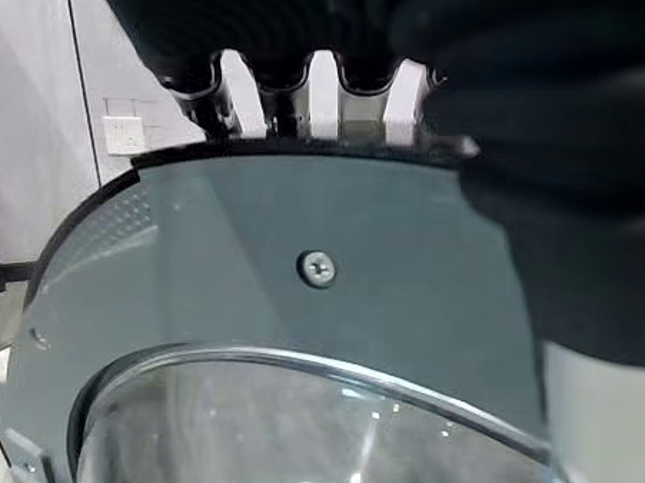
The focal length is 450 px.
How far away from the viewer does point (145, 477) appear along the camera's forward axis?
11.7cm

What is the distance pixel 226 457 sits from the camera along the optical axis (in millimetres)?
113

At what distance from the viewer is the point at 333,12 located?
0.063 metres

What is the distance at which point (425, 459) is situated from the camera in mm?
93

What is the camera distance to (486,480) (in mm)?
88

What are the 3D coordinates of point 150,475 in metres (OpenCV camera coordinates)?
(-0.045, 0.061, 0.117)

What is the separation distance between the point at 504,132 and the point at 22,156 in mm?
1033

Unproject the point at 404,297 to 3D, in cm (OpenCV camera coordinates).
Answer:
(1.4, 1.0, 7.7)

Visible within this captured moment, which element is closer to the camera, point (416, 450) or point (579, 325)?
point (579, 325)

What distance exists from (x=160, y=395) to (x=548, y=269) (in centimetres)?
9.2

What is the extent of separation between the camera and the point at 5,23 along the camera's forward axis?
0.825 m

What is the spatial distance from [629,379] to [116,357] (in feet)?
0.335

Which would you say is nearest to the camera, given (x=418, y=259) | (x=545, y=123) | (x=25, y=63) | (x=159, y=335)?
(x=545, y=123)

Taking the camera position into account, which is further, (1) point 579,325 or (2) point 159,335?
(2) point 159,335

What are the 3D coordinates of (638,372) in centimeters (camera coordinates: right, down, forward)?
(4.3, 1.8, 5.9)

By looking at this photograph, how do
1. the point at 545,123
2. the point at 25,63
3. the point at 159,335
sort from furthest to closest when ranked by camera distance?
the point at 25,63
the point at 159,335
the point at 545,123

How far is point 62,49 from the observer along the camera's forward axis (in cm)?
84.8

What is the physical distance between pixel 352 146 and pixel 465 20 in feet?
0.075

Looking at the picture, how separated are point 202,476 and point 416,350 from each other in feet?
0.238

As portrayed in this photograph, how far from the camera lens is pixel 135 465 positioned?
0.384 feet

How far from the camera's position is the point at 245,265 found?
0.272 ft

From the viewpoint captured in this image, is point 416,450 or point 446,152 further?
point 416,450

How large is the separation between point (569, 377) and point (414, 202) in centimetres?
3.5
